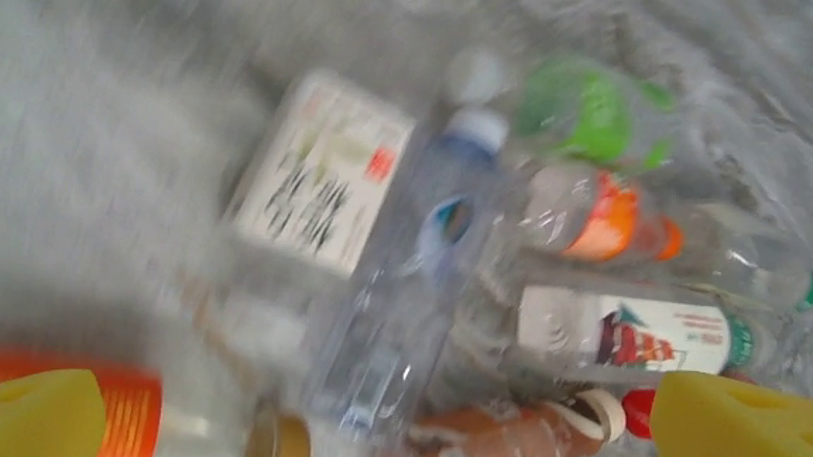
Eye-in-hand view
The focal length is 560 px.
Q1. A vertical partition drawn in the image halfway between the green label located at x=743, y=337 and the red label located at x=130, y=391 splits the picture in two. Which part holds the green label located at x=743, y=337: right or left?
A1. right

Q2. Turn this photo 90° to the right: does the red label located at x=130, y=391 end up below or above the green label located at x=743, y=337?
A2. above

